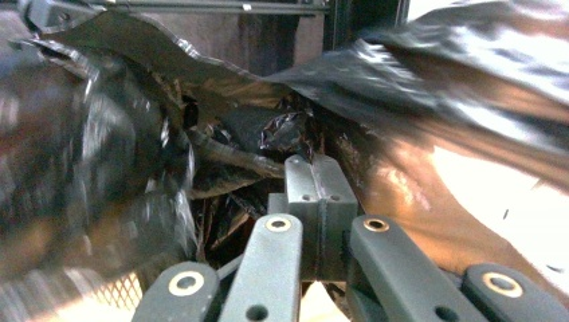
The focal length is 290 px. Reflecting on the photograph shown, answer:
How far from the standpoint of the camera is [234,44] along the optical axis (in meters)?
1.261

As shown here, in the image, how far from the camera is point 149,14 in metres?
1.035

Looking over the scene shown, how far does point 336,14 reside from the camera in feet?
4.562

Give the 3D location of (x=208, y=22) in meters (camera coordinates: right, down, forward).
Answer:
(-0.300, -0.554, 1.160)

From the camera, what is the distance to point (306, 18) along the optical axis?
1.410m

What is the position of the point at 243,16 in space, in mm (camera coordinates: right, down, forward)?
(-170, -609, 1229)

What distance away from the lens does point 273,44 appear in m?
1.373

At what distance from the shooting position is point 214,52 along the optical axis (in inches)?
48.35

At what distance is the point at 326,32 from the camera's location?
1.461 metres

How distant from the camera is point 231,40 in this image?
1.246m

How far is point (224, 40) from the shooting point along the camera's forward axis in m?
1.229

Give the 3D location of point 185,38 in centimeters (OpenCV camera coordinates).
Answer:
(-38.5, -48.2, 114.3)
